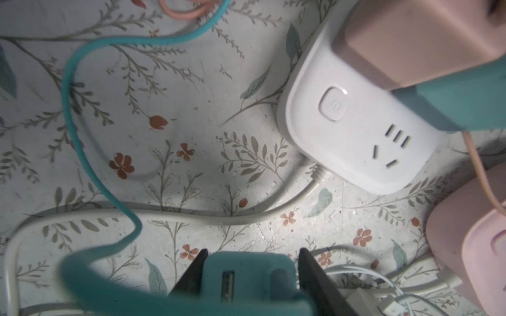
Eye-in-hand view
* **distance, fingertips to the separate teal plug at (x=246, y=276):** 2.3 centimetres
